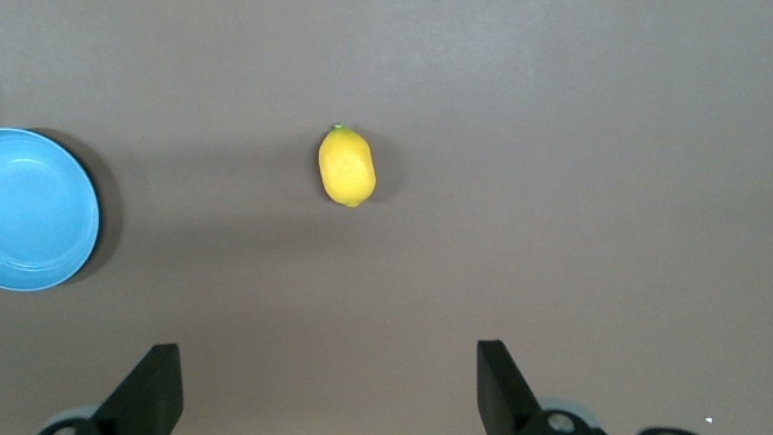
Prompt: Hey, is the lemon seen at column 348, row 169 within 20 cm of your fingertips right now? True or false?
Response: false

